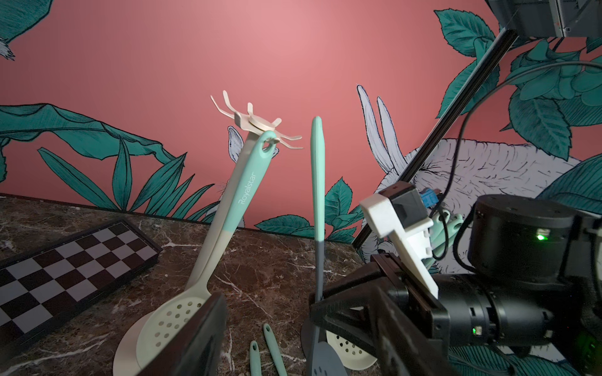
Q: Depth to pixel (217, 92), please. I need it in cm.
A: 51.6 cm
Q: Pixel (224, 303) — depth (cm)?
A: 9.4 cm
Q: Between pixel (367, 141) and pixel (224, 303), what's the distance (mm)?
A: 773 mm
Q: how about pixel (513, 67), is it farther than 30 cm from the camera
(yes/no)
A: yes
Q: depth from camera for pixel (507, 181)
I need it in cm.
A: 66.0 cm
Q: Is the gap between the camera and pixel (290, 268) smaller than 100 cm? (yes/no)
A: yes
